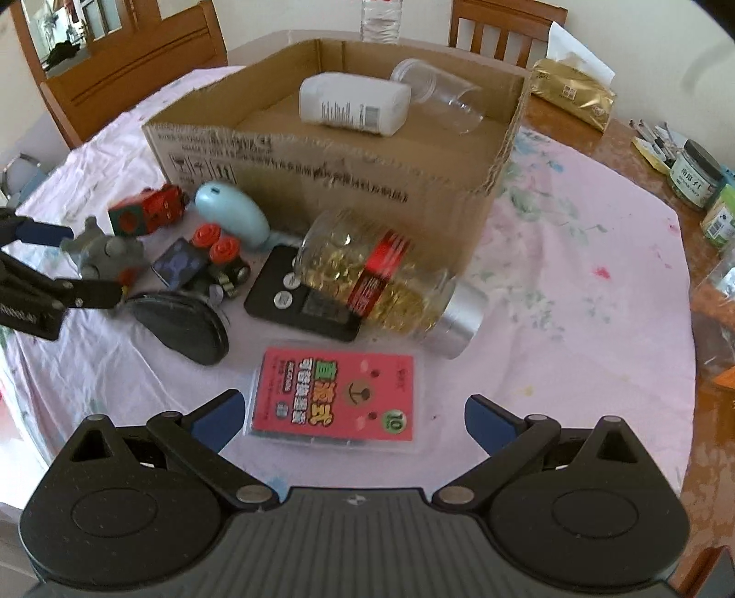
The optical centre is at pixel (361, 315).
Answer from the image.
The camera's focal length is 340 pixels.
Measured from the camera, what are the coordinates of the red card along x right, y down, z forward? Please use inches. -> [-0.9, 1.5, 6.5]
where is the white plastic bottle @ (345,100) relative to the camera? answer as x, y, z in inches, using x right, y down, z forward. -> [-0.3, -6.9, 9.4]
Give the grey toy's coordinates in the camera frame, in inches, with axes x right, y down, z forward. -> [-6.9, -1.6, 7.3]
